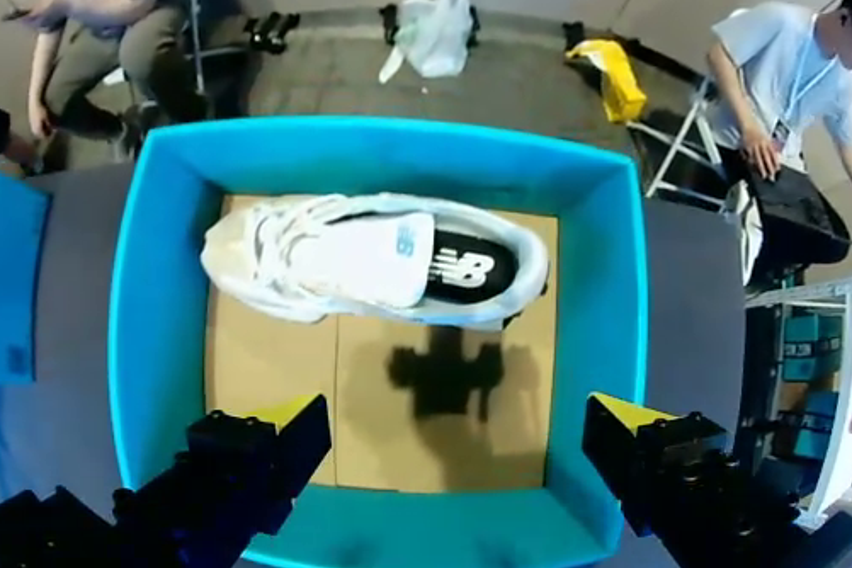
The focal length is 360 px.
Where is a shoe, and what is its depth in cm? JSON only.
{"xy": [295, 250], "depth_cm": 23.6}
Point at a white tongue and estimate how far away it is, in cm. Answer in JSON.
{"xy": [371, 259], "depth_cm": 23.4}
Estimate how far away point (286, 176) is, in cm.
27.8
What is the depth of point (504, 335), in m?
0.335
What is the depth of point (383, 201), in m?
0.236
